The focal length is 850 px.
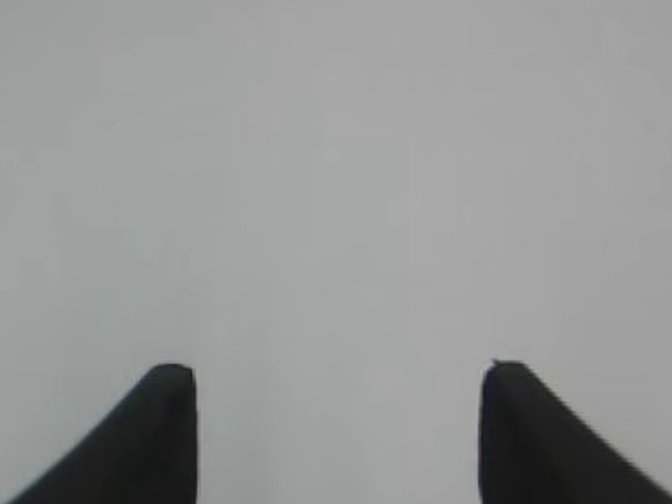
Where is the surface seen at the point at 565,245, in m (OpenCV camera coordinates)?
(0.111, -0.004, 0.416)

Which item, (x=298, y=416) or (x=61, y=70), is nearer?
(x=298, y=416)

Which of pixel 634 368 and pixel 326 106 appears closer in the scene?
pixel 634 368

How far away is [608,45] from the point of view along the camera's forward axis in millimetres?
497

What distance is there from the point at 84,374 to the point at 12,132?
150 mm

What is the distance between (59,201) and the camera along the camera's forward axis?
0.42 m

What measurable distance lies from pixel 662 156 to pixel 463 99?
0.11m

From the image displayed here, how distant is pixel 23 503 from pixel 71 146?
0.38 metres

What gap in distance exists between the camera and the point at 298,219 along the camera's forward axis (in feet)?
1.38

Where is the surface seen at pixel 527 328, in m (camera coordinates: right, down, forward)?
(0.086, 0.034, 0.389)

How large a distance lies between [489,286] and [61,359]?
0.20m

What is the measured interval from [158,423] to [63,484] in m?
0.01

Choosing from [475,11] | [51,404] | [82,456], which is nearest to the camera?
[82,456]

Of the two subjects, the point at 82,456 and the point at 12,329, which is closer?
the point at 82,456

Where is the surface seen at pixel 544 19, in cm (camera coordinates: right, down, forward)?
(12.5, -14.0, 50.8)

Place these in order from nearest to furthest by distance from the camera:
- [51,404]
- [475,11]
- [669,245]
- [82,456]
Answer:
[82,456] < [51,404] < [669,245] < [475,11]

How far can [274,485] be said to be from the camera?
34.6 centimetres

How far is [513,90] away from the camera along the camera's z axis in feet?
1.55

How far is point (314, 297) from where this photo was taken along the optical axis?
1.295 ft

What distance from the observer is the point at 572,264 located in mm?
410

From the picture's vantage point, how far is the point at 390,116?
460 millimetres

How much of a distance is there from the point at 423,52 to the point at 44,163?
0.720 feet

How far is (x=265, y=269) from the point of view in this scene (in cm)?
40.2
